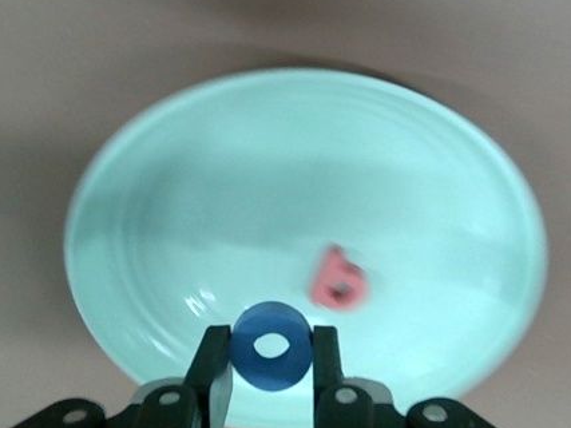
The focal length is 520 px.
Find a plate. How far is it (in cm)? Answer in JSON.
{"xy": [207, 213], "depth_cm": 22.3}
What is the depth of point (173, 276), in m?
0.238
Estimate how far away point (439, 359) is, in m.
0.251
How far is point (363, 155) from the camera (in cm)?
20.9
